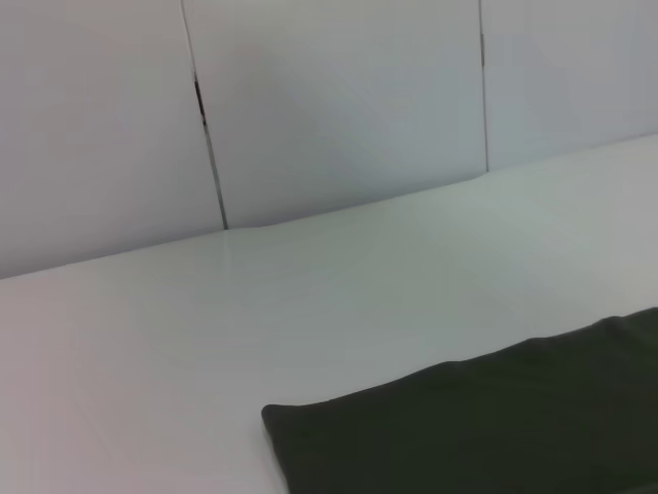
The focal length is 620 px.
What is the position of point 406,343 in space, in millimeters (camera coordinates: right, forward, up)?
(67, 497, -74)

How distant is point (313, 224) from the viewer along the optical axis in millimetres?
826

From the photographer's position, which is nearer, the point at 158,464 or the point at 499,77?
the point at 158,464

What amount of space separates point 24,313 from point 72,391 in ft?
0.706

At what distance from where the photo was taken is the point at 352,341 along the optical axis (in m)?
0.514

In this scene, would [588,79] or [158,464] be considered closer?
[158,464]

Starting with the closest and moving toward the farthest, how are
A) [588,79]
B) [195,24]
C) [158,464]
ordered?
[158,464] → [195,24] → [588,79]

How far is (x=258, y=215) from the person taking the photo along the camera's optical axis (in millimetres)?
851

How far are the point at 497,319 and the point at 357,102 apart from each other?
0.426 m

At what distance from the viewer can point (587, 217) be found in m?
0.702

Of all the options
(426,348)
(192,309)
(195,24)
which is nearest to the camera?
(426,348)

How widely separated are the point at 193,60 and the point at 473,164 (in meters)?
0.424

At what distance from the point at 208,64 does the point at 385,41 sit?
0.764 feet

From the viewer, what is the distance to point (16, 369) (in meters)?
0.555

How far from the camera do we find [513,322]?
0.503m

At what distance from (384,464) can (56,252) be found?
0.580 metres

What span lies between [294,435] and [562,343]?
0.688ft

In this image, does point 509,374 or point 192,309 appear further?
point 192,309

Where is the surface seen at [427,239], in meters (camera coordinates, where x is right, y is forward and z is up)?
(0.119, 0.712, 0.013)

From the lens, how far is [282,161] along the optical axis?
0.835 meters

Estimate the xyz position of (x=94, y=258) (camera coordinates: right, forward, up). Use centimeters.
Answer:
(-29.5, 81.5, -1.1)

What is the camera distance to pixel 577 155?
37.85 inches

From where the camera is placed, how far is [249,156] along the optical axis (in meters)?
0.820
